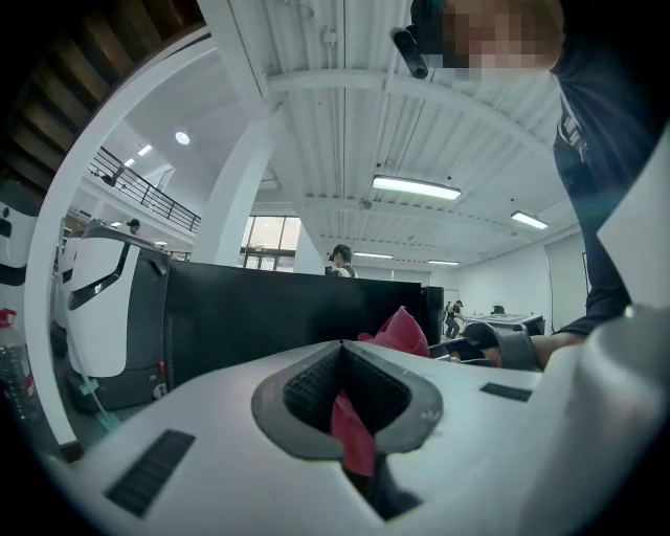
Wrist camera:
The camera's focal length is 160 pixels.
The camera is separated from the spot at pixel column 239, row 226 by 1.00 meters.
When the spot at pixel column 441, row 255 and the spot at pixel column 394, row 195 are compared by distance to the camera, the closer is the spot at pixel column 394, row 195.
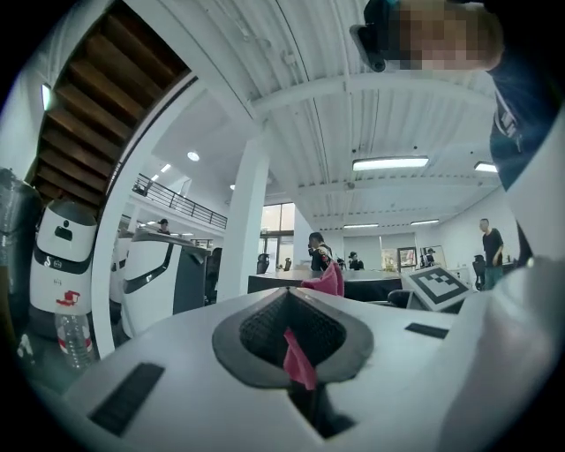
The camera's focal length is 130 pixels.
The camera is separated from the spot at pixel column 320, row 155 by 2.04 meters.
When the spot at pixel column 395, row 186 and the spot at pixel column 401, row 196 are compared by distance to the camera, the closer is the spot at pixel column 395, row 186.
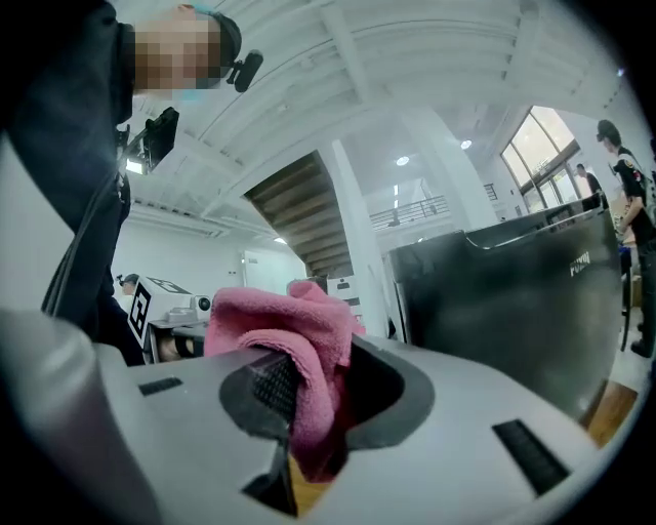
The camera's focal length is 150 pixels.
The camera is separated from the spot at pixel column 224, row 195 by 1.90 meters.
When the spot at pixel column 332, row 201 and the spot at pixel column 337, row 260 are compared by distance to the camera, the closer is the spot at pixel column 332, row 201.
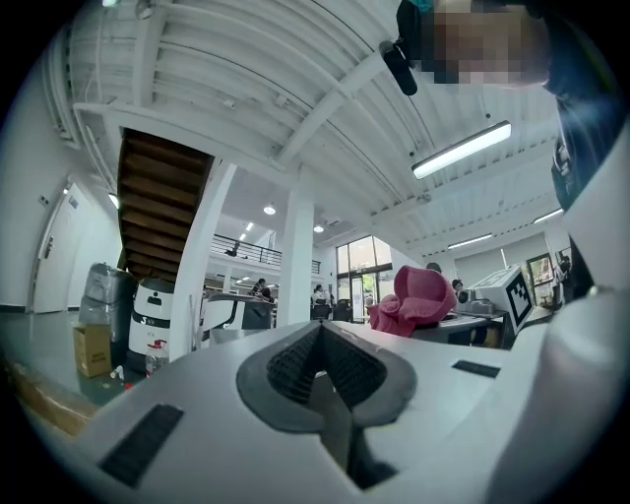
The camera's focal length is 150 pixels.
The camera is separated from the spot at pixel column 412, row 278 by 0.13 meters.
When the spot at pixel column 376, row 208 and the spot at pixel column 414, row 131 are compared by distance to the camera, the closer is the spot at pixel column 414, row 131.
